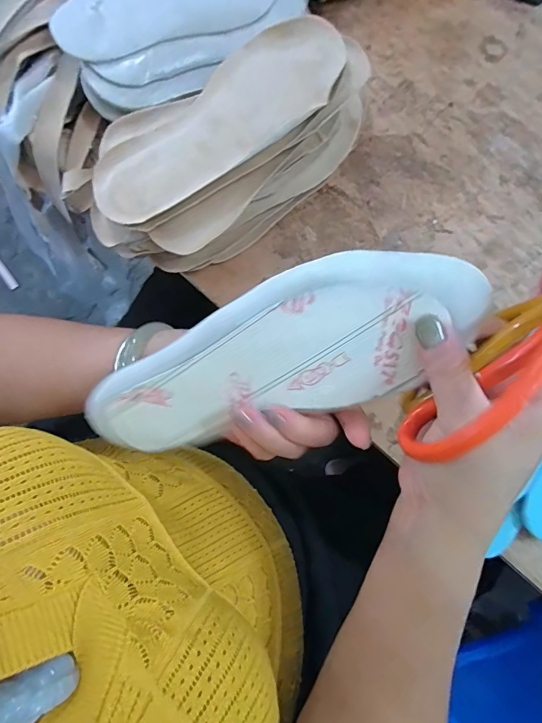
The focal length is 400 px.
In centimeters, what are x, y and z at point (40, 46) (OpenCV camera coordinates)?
(-21.9, -29.8, 39.7)

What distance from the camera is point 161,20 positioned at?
15.24 inches

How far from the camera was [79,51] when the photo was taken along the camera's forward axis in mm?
374

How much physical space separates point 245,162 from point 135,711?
13.78 inches

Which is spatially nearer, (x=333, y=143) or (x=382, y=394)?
(x=382, y=394)

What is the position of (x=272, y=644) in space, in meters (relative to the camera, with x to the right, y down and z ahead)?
(0.001, 0.223, 0.310)

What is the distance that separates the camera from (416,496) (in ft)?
0.74

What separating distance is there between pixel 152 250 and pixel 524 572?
407 mm

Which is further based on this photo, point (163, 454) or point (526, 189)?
point (526, 189)

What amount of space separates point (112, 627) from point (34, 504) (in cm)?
7.1

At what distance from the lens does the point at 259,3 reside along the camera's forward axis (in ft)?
1.35

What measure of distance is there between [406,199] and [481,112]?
128 millimetres

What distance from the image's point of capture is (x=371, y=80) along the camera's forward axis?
0.42m

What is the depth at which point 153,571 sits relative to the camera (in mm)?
226

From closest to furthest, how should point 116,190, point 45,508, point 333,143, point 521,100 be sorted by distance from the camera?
1. point 45,508
2. point 116,190
3. point 333,143
4. point 521,100

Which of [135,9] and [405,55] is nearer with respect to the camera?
[135,9]

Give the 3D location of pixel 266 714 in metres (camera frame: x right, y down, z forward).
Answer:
(-0.002, 0.176, 0.196)

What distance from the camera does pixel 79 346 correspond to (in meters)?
0.31

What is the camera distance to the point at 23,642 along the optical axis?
16.7cm

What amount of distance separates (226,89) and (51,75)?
183 mm

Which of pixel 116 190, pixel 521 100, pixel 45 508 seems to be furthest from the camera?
pixel 521 100

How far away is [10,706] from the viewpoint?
0.15m

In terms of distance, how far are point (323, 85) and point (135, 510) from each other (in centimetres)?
35.6
